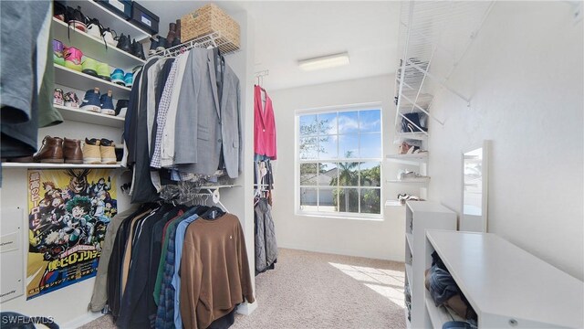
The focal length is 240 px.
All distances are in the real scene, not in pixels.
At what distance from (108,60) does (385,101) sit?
306 cm

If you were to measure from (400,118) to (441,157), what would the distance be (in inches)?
40.3

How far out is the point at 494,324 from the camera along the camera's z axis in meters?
0.48

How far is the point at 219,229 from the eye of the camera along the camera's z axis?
1.66 metres

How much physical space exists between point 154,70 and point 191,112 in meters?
0.48

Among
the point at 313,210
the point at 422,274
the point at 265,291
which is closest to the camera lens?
the point at 422,274

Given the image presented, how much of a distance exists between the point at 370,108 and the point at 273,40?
1.74 m

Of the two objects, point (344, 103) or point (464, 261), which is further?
point (344, 103)

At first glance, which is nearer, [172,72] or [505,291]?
[505,291]

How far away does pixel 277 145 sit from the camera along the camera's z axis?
3.85 meters

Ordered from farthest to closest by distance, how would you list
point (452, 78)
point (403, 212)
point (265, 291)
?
point (403, 212) → point (265, 291) → point (452, 78)

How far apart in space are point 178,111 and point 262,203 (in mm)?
1460

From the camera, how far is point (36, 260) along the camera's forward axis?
5.00ft

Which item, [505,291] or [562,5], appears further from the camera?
[562,5]

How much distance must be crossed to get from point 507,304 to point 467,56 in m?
1.50

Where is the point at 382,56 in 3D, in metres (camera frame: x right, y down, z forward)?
(1.03, -1.22, 2.71)

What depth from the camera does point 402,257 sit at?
10.2 ft

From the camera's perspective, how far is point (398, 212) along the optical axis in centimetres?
318

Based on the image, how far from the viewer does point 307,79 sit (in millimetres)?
3426

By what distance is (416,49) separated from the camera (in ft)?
5.74

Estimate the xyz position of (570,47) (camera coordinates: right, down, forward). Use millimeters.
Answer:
(809, -338, 694)

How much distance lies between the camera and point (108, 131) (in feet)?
6.50

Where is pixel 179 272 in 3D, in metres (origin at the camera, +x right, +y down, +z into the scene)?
(-0.69, 0.67, 1.47)
